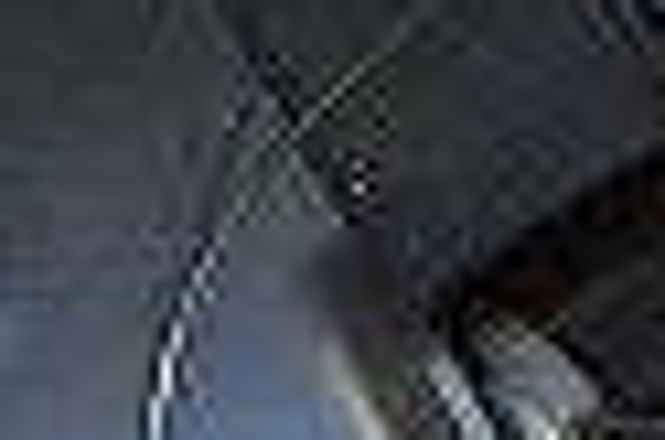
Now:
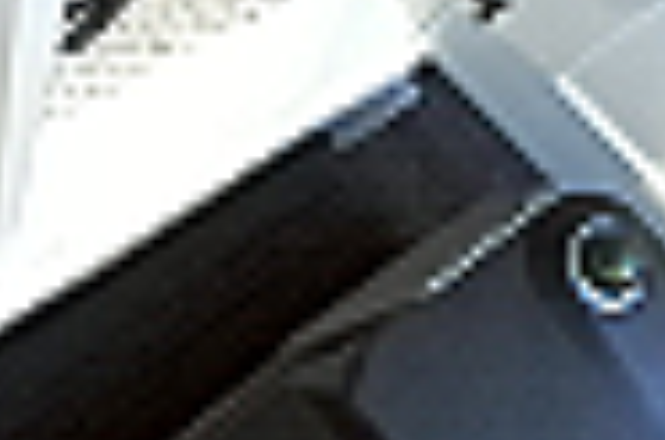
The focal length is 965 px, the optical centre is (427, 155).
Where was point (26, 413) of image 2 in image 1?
out of view
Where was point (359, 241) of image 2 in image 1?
out of view
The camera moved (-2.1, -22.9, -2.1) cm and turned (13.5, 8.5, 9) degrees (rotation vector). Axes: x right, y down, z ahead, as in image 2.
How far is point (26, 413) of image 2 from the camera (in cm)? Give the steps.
Same point in image 1: out of view, so can't triangulate
Depth by eye ≈ 70.3 cm
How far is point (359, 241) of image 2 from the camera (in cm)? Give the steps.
Same point in image 1: out of view, so can't triangulate
Depth by eye ≈ 86.0 cm
